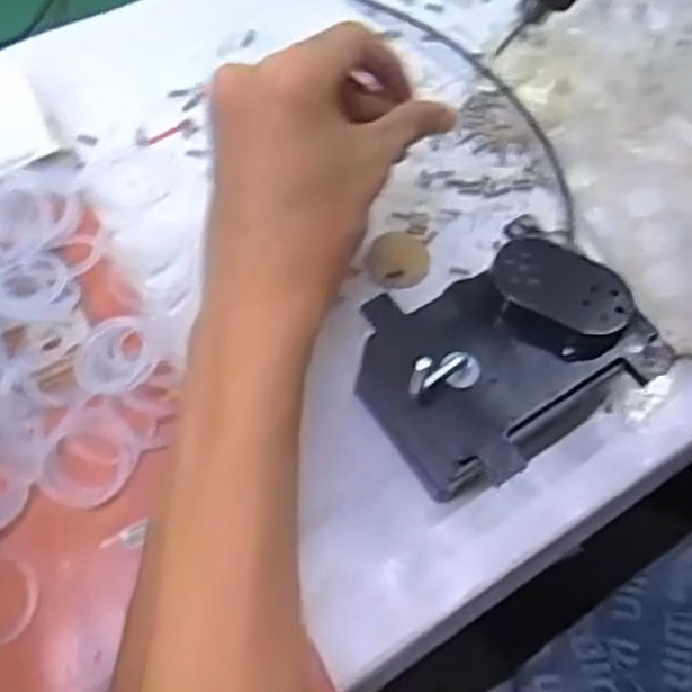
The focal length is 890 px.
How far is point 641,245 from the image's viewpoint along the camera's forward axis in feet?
1.35

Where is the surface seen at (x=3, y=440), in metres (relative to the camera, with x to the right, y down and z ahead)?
(-0.127, 0.035, 0.330)

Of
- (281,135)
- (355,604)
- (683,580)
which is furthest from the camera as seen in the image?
(683,580)

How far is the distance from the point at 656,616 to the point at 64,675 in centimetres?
34.0

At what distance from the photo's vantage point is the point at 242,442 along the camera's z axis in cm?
30.0

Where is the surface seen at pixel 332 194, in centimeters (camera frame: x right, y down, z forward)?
(-0.5, -5.5, 31.8)

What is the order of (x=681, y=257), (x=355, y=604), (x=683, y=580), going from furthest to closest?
(x=683, y=580)
(x=681, y=257)
(x=355, y=604)

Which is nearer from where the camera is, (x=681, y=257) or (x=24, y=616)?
(x=24, y=616)

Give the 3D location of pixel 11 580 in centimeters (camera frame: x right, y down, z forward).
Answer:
(-12.0, 8.4, 32.1)

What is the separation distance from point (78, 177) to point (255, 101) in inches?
5.58

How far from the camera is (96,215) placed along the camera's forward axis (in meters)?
0.40

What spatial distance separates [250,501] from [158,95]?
0.768 feet

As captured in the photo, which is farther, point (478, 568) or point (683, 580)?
point (683, 580)

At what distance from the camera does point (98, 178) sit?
1.357 feet

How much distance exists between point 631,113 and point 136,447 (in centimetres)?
29.1

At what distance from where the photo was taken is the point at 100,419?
34.3 centimetres

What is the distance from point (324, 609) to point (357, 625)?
1.3 centimetres

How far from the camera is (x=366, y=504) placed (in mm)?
356

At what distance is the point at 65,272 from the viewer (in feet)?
1.19

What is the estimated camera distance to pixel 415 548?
349 mm

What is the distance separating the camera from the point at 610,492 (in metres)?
0.36

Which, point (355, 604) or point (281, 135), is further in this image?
point (355, 604)

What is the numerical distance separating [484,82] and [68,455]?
27.5 cm
